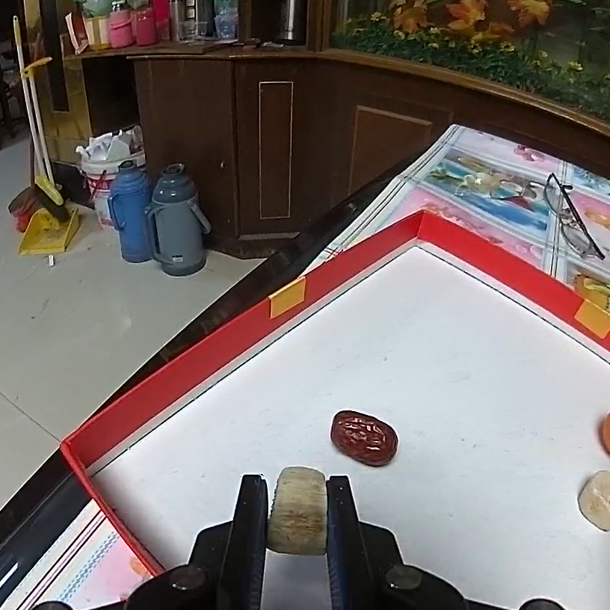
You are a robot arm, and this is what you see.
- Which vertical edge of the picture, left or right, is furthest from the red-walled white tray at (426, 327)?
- Left
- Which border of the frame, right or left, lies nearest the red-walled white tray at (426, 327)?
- Right
